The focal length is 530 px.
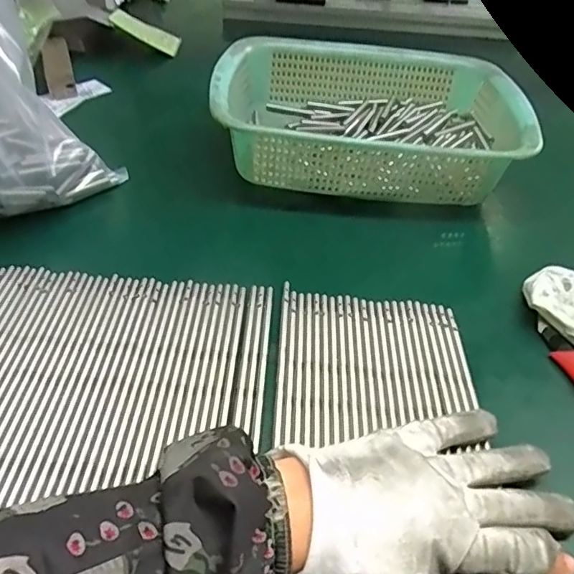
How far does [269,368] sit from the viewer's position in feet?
1.187

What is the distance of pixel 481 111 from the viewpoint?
57.7 cm

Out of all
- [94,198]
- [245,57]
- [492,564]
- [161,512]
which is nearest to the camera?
[161,512]

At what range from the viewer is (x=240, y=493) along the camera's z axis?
0.702ft

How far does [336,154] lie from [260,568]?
0.343 m

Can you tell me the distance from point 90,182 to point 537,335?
1.345 ft

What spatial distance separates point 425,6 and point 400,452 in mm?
891

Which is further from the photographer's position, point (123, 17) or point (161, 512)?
point (123, 17)

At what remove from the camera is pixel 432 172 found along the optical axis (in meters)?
0.477

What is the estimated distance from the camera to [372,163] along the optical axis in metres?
0.471

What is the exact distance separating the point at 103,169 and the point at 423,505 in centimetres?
41.5

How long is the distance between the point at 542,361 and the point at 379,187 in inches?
8.21

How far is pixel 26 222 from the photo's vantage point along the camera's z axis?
484 mm

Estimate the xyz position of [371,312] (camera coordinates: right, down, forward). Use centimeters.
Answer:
(6.4, 1.9, 40.2)

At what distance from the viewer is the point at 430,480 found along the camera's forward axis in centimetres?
26.8

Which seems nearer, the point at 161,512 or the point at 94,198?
the point at 161,512

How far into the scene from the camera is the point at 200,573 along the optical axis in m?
0.210

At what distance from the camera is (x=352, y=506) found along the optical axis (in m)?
0.245

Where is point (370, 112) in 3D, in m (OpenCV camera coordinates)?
(0.095, -0.199, 0.608)

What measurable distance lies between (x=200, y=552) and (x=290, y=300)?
0.733 feet

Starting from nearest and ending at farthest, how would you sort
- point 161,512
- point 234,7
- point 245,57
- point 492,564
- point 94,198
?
point 161,512 < point 492,564 < point 94,198 < point 245,57 < point 234,7

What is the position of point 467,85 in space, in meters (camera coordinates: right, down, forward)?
(0.207, -0.232, 0.611)

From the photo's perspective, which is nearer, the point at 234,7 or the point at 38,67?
the point at 38,67
